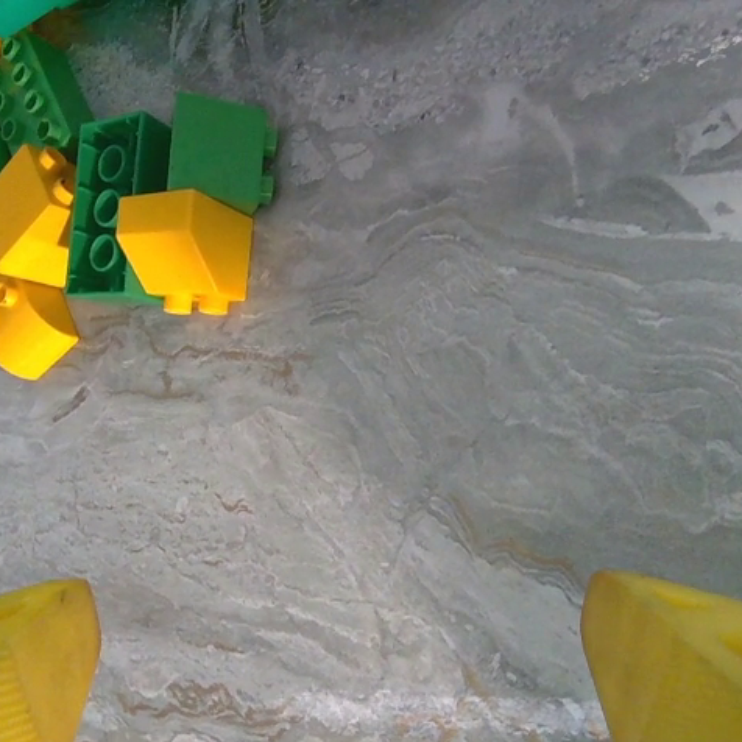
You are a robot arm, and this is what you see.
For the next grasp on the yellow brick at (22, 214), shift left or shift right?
My answer: left.

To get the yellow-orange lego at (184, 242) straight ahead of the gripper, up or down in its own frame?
You'd move up.

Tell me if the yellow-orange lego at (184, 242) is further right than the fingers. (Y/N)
N

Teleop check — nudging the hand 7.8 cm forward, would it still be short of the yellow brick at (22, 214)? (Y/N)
Y

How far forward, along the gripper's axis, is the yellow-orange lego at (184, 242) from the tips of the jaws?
About 11.6 cm along the axis.

